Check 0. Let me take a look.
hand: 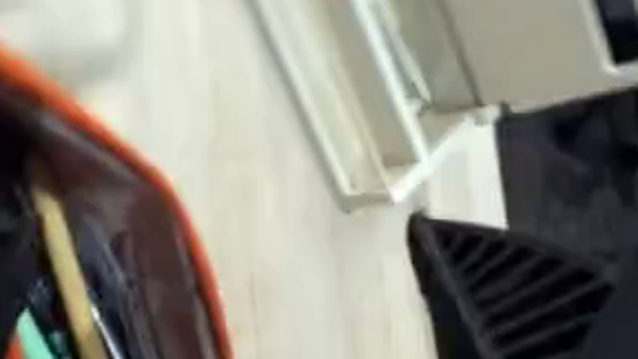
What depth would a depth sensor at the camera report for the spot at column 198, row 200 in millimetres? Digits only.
411
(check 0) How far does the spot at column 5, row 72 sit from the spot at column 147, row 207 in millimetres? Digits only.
73
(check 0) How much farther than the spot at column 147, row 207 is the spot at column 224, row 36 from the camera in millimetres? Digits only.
144
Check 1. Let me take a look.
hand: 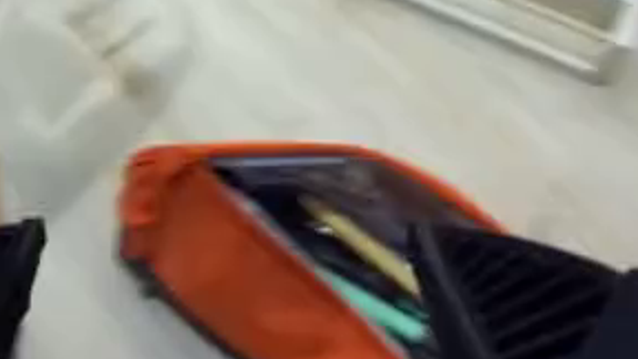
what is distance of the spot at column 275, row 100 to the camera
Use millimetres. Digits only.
499
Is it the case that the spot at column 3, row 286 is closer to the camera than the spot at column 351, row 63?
Yes.
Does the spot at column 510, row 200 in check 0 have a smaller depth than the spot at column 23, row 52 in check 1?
No.
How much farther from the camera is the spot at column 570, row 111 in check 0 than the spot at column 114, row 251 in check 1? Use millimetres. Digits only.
2156
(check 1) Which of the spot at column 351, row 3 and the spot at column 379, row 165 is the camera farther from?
spot at column 351, row 3
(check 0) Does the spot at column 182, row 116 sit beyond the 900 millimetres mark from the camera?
No.
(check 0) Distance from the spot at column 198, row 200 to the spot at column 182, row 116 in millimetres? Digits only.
44
